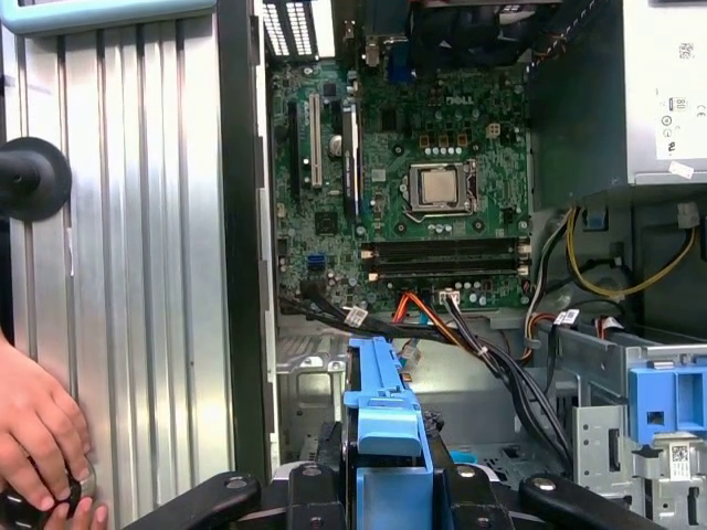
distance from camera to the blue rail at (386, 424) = 4.9 inches.
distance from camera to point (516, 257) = 16.2 inches.
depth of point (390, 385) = 6.6 inches.
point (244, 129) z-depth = 10.3 inches.
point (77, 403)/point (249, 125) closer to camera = Point (249, 125).
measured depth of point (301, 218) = 16.4 inches.
